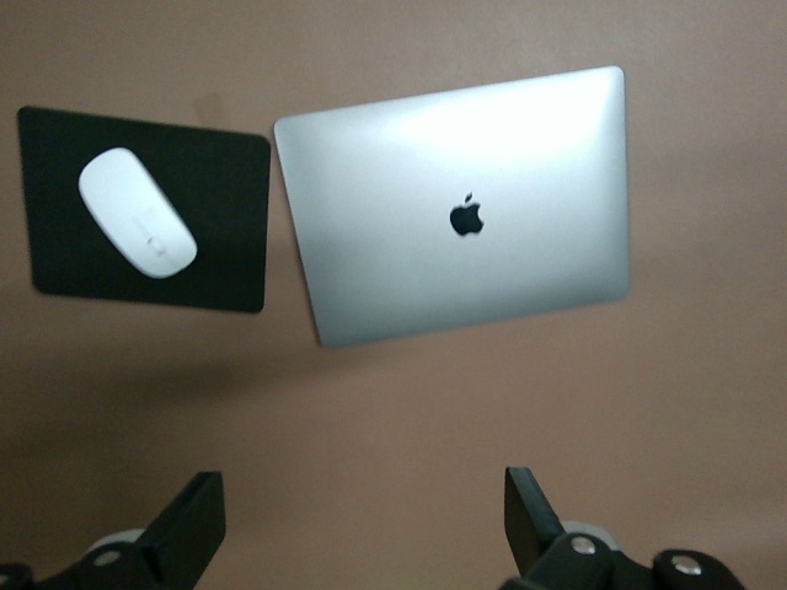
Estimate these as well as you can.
In this picture, how far from the camera is the white mouse? Answer: 15.4 inches
fingertips—the laptop at (x=449, y=209) distance? Answer: 12.0 inches
What's the camera depth reading for the black mousepad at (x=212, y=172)? Answer: 16.2 inches
From the hand camera, give the white mouse's vertical offset from the gripper centerline. Answer: up by 4.9 inches
If I wanted my jaws lined up with the white mouse, how far would I slide sideways? Answer: left by 8.5 inches
Which way, and how far, should the hand shift sideways to be centered on the black mousepad? Answer: left by 5.9 inches
